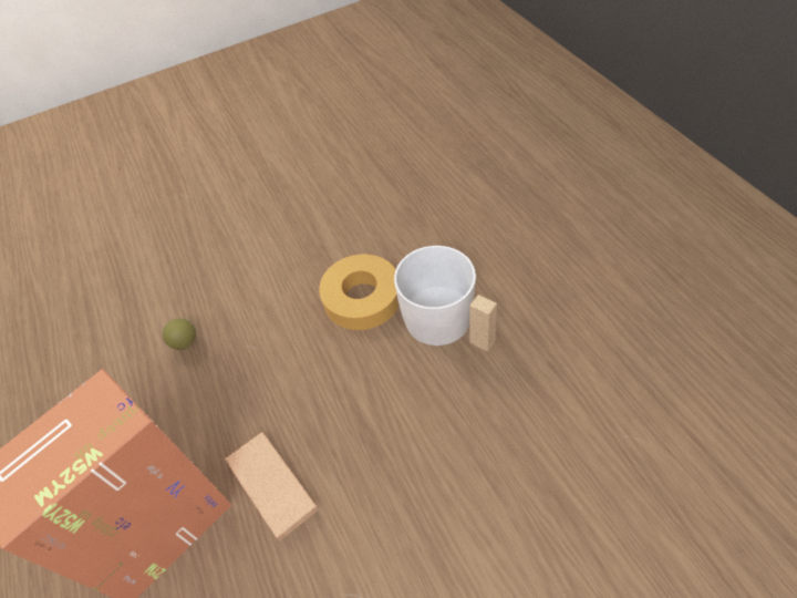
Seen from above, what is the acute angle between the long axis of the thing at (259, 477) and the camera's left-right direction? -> 51°
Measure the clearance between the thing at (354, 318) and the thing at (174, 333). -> 11.3cm
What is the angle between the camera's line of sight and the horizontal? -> 53°
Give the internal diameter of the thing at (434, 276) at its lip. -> 6.2cm
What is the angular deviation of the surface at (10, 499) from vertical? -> 90°
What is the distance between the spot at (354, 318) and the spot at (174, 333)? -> 15.5cm
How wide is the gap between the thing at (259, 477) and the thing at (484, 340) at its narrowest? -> 17.8cm
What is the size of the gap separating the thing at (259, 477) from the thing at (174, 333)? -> 11.3cm
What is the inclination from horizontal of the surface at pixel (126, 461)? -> 90°
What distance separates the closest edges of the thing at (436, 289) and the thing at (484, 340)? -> 0.5cm
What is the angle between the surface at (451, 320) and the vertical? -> 3°
